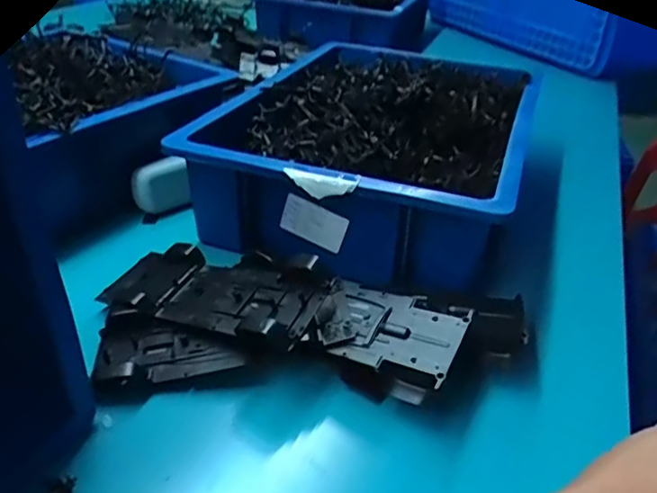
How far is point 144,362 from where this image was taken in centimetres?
43.2

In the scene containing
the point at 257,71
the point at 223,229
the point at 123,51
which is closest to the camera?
the point at 223,229

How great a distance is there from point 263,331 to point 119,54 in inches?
18.03

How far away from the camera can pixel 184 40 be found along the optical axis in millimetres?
1116

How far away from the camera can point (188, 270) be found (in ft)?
1.612

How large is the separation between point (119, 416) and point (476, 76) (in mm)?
610

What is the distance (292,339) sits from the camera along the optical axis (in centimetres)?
39.8

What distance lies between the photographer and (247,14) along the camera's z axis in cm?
133.7

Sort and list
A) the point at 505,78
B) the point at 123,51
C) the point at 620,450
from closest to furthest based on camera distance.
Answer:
the point at 620,450 → the point at 123,51 → the point at 505,78

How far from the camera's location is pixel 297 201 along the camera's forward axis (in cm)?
51.3

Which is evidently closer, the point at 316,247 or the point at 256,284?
the point at 256,284

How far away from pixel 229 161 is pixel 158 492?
273 mm

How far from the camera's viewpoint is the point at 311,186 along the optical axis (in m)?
0.475

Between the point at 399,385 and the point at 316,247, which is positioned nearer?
the point at 399,385

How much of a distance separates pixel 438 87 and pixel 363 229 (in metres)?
0.325

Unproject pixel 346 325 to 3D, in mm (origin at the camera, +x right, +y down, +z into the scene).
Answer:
(14, 58, 423)

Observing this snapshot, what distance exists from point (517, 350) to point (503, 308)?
36 mm

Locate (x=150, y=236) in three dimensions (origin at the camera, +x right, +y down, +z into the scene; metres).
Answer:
(-0.194, -0.011, 0.625)

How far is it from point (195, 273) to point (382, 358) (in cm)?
18.7

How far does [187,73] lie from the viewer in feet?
2.416

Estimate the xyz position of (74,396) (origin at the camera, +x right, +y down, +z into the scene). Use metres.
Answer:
(-0.160, 0.094, 0.360)

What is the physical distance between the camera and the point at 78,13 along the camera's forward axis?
1253 millimetres

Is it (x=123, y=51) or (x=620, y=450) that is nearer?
(x=620, y=450)
